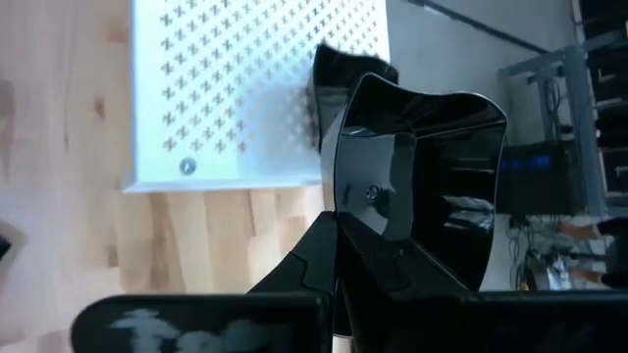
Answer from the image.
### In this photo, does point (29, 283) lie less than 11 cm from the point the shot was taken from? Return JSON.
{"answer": false}

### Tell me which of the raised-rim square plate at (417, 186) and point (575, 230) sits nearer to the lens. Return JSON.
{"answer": "raised-rim square plate at (417, 186)"}

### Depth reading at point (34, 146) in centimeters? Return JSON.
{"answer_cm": 27.9}

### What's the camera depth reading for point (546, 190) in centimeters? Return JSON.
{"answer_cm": 206.8}

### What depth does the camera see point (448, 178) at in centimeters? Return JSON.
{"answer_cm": 16.3}

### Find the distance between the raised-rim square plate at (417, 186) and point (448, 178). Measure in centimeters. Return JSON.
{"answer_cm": 1.6}

